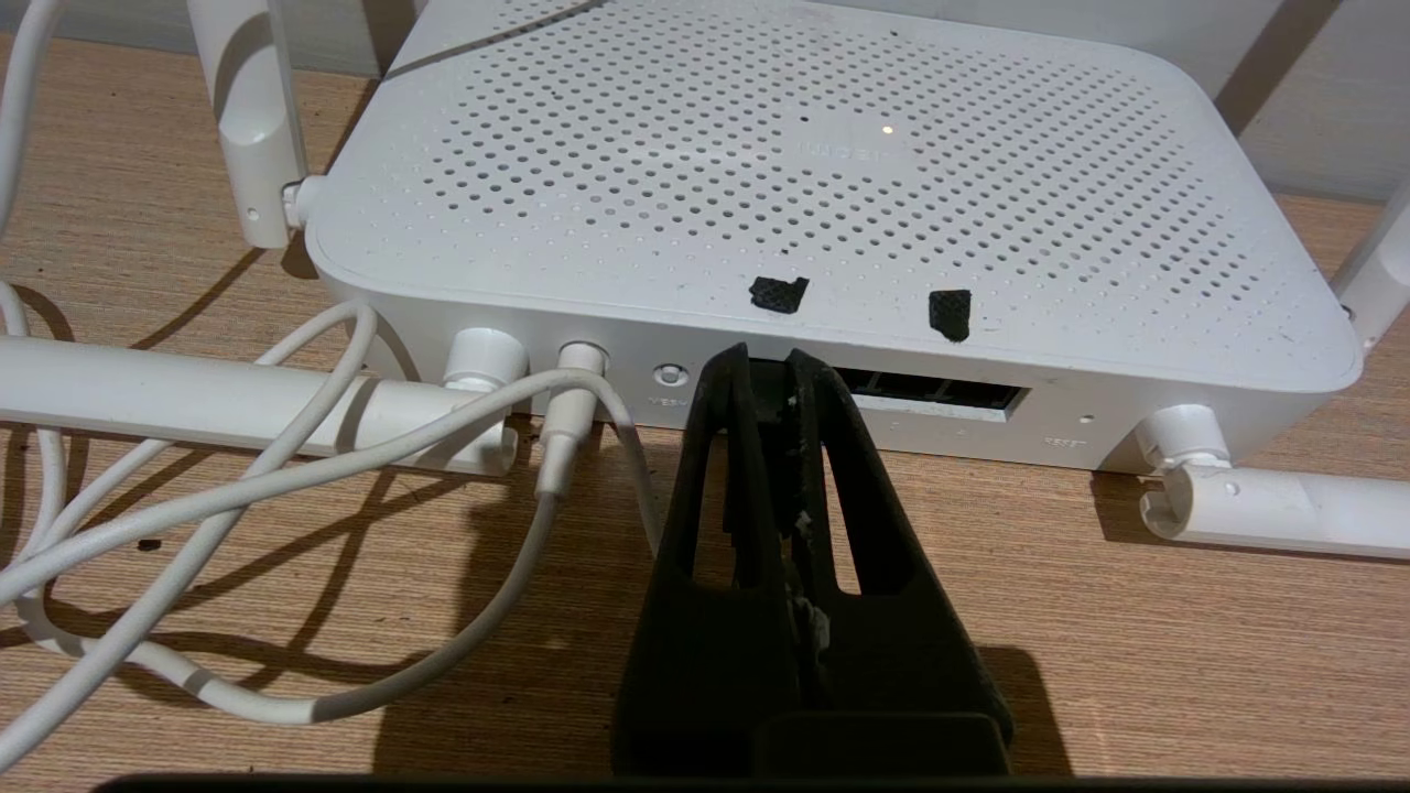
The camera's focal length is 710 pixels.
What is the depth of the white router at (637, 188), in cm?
14.5
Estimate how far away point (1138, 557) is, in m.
0.14
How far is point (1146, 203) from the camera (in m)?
0.15
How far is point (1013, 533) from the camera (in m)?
0.14
